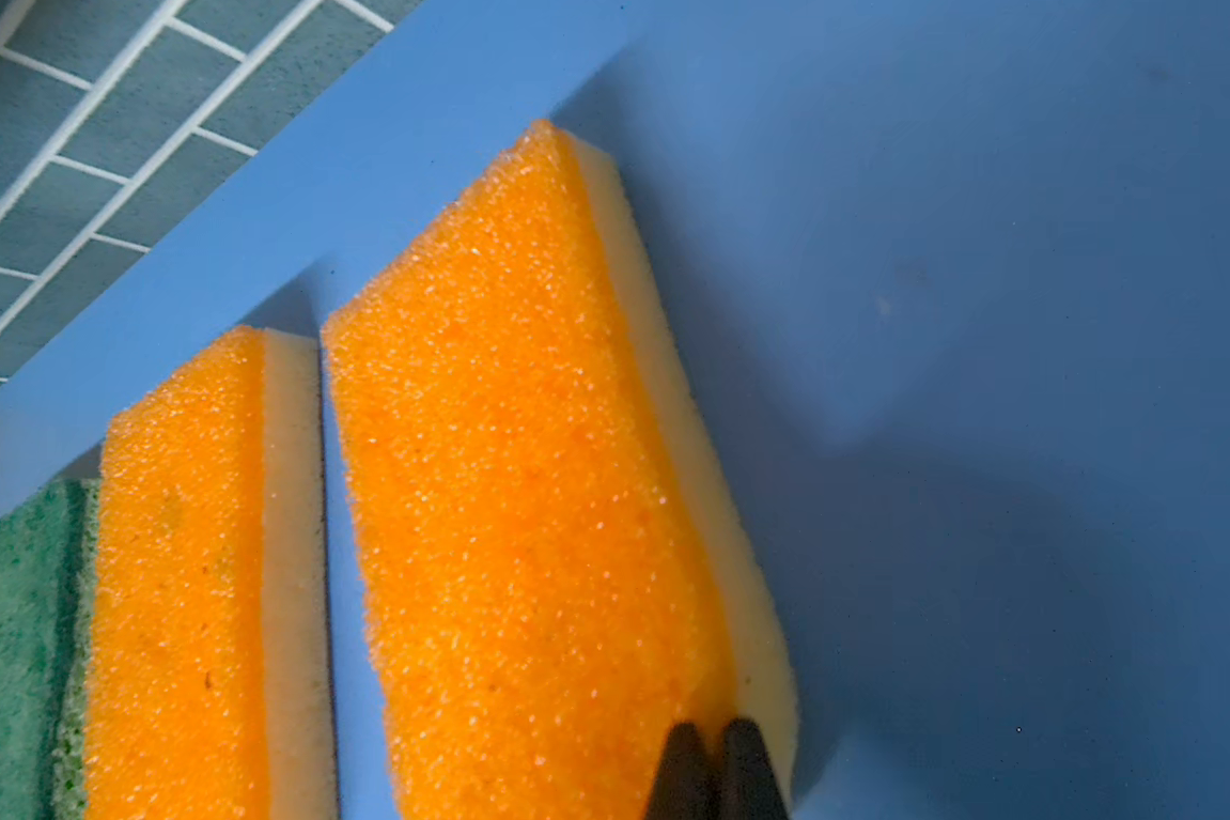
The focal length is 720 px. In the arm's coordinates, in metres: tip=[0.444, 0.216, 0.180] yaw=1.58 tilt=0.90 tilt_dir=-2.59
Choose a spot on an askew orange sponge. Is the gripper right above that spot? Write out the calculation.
Askew orange sponge: at (528, 520)
Spot straight below the gripper: (697, 759)
Offset right in the picture: about -0.028 m
Offset up in the picture: about 0.029 m
Picture right, in the arm's axes = (cos(yaw), sin(yaw)) = (cos(1.58), sin(1.58)) = (-0.009, 1.000)
Picture up, in the arm's axes = (-sin(yaw), cos(yaw)) = (-1.000, -0.009)
Move = offset right * picture right + offset up * picture up = -0.028 * (-0.009, 1.000) + 0.029 * (-1.000, -0.009) = (-0.029, -0.028) m
New position = tip + move = (0.444, 0.216) + (-0.029, -0.028) = (0.415, 0.188) m
Length of the move = sqrt((-0.029)^2 + (-0.028)^2) = 0.040 m
Lined up (within 0.02 m)? 0.040 >= 0.02, so no
